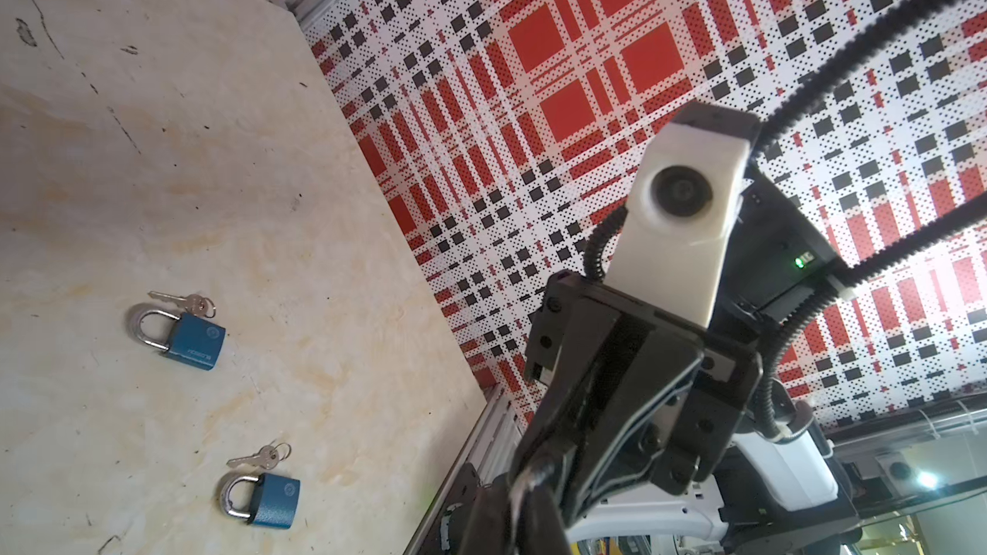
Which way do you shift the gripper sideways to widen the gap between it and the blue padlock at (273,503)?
right
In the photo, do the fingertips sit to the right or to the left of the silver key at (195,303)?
right
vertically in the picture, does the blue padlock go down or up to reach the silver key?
up
